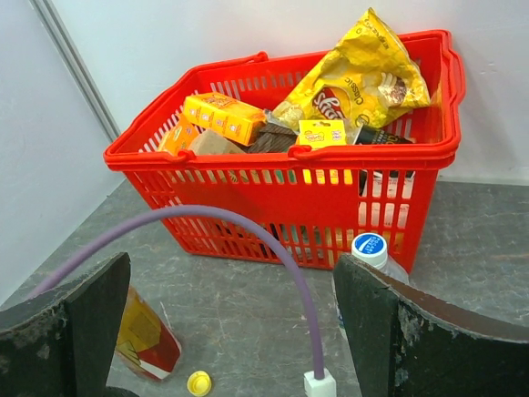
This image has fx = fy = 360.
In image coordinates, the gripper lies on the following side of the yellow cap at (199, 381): right.
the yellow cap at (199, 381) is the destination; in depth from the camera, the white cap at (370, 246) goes farther
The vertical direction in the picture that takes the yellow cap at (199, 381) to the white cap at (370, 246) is up.
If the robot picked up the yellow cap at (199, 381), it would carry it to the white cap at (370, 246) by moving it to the right in the frame.
